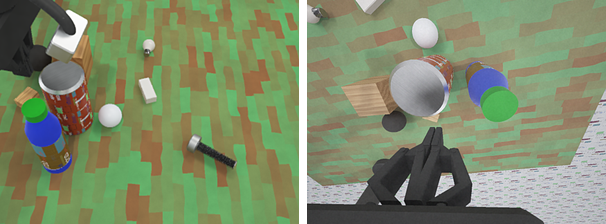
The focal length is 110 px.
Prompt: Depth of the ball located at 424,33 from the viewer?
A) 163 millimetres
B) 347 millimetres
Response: A

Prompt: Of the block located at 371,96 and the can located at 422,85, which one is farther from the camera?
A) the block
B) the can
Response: A

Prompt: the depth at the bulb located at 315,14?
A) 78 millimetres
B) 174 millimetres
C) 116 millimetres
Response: B

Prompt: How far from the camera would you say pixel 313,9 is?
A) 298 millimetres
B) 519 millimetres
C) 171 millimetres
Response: C

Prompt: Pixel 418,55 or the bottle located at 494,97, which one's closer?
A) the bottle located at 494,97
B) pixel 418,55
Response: A

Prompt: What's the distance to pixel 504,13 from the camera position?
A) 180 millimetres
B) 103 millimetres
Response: A

